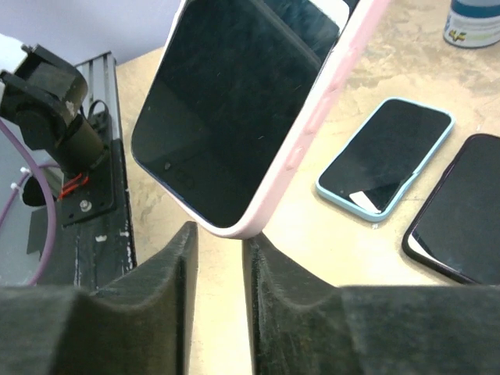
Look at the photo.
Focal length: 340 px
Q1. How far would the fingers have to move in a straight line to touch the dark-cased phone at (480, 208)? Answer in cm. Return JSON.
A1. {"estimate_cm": 25.0}

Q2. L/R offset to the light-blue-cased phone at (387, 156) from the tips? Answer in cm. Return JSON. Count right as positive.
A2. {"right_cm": 16.2}

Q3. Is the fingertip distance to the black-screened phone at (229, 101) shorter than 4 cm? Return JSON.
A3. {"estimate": false}

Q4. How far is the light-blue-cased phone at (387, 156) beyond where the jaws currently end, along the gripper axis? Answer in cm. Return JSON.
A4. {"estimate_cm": 15.4}

